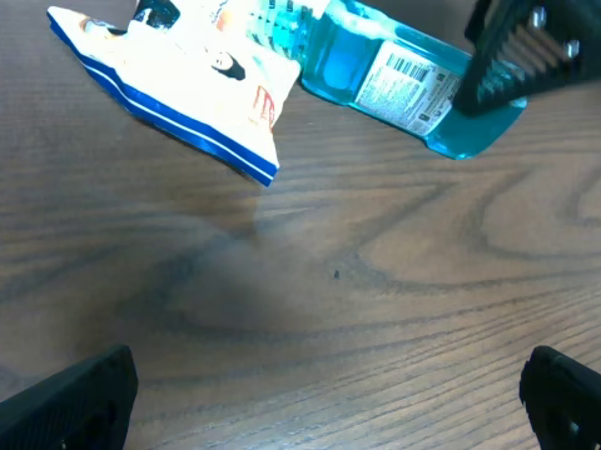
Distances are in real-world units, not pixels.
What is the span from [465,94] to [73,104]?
22.2 centimetres

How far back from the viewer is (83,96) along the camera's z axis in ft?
0.795

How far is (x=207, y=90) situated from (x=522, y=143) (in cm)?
25.6

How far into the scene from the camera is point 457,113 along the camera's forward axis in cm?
26.0

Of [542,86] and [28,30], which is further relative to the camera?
[28,30]

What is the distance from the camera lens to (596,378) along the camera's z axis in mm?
71

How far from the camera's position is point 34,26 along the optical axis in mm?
253

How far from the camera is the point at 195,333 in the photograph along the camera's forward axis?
20.8 centimetres

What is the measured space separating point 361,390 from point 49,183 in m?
0.197

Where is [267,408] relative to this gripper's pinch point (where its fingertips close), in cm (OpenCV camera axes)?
(-2.2, 5.7, 10.7)

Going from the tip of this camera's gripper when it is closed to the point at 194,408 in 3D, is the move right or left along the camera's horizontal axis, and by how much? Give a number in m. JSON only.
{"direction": "left", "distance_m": 0.055}

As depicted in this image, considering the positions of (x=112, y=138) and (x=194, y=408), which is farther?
(x=112, y=138)

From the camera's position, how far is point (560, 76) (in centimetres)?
18.3

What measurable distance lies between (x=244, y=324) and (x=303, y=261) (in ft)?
0.159

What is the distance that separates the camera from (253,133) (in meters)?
0.203

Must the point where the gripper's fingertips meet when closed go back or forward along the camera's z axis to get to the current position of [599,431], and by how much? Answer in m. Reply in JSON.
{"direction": "back", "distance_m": 0.028}

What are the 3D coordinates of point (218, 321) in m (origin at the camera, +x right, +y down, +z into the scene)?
(-0.042, 0.050, 0.212)

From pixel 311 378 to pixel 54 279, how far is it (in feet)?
0.444

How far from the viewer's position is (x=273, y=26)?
256mm

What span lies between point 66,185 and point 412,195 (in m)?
0.205

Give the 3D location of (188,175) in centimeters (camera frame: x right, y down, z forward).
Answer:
(-6.4, -2.8, 23.9)

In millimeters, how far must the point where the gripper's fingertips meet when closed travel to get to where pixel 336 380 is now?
130

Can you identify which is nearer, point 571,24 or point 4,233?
point 571,24

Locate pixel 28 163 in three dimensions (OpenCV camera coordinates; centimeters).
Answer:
(-14.2, -3.2, 22.1)

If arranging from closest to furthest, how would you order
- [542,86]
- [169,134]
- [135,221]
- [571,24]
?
[571,24], [542,86], [135,221], [169,134]

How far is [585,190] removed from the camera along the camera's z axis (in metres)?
0.315

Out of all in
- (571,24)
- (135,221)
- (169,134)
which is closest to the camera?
(571,24)
